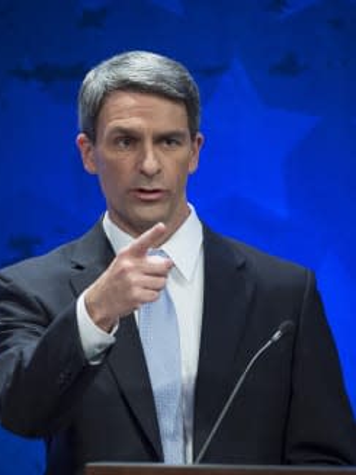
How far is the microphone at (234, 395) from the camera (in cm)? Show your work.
Edges: (288, 321), (192, 463)
Physical size across the view ~ 34.4 cm
Size in pixels = sqrt((288 - 192)**2 + (463 - 321)**2) = 171 px
Focal length ~ 2780 px
Distance = focal length * physical size / size in pixels = 2780 * 34.4 / 171 = 559.3 cm
